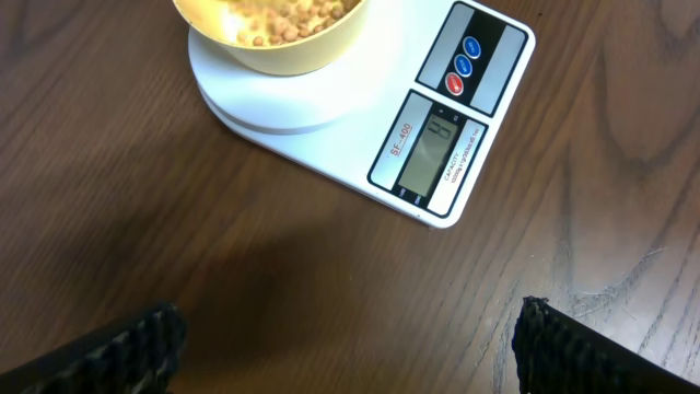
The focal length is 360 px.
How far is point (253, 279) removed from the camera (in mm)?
234

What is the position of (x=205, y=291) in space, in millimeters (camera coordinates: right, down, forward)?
(-98, 63, 235)

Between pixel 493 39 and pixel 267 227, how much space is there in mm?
197

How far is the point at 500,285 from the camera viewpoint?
218mm

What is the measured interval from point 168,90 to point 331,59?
0.141 metres

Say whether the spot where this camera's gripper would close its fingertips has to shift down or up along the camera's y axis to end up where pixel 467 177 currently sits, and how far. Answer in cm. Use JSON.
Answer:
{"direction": "up", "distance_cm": 4.6}

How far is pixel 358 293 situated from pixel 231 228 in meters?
0.097

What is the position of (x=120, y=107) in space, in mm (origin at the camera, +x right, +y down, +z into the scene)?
(-179, -69, 272)

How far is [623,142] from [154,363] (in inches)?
10.96

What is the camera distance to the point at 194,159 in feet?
0.842

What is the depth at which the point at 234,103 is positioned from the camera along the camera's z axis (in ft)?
0.731

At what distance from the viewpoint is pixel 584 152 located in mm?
231

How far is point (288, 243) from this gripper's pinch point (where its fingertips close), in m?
0.147

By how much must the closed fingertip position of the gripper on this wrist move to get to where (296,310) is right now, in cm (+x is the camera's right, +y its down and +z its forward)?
(-3.5, 3.8, 13.2)

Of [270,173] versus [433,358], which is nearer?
[433,358]

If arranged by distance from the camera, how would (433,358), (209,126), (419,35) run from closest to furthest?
(433,358) → (419,35) → (209,126)

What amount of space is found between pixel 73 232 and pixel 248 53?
0.631ft

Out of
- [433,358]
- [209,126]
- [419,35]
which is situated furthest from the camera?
[209,126]

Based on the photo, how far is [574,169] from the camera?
22.9 cm

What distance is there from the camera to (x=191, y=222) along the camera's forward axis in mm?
247

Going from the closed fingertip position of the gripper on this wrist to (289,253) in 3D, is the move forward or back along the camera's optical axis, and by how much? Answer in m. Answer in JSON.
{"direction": "forward", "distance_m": 0.140}

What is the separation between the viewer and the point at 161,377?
0.091m

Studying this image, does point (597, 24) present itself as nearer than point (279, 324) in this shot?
No

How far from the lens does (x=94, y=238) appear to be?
0.824 ft

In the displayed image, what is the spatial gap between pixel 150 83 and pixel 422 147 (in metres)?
0.216

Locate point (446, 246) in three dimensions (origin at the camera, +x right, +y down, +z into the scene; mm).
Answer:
(60, 31, 226)

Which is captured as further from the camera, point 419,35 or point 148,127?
point 148,127
